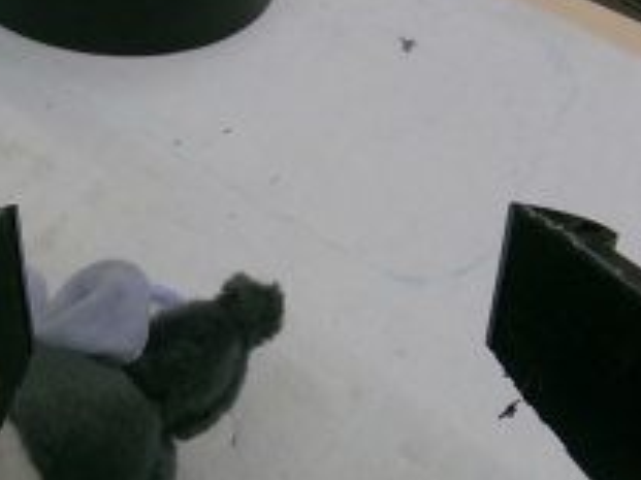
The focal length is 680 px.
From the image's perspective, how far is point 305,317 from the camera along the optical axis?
0.207m

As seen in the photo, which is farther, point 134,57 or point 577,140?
point 577,140

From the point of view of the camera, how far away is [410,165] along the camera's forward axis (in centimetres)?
26.4

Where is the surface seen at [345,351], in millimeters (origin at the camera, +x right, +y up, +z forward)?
(7, -33, 203)

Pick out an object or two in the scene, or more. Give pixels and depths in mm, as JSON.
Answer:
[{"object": "plush toy", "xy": [94, 441], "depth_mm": 134}]

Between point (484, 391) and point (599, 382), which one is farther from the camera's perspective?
point (484, 391)

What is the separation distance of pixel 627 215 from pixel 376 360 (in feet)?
0.421

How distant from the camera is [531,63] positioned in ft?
1.080

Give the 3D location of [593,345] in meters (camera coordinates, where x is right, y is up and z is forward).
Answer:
(0.035, -0.014, 0.094)

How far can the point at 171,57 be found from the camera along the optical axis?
0.893 feet

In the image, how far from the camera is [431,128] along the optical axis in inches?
11.08

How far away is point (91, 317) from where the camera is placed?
14.4cm

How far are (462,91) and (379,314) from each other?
129 millimetres

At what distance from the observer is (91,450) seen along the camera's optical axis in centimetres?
13.3

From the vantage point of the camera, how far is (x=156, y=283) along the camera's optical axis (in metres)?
0.200

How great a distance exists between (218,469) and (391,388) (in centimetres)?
5.7

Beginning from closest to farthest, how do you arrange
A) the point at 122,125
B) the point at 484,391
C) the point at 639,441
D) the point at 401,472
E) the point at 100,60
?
the point at 639,441
the point at 401,472
the point at 484,391
the point at 122,125
the point at 100,60

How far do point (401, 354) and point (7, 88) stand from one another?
0.169 m
